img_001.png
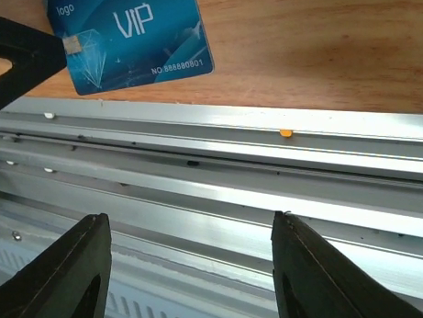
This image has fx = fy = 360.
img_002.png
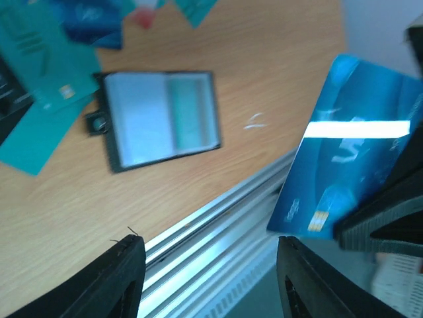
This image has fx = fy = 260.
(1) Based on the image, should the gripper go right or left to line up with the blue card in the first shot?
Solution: left
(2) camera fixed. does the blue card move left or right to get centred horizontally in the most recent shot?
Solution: left
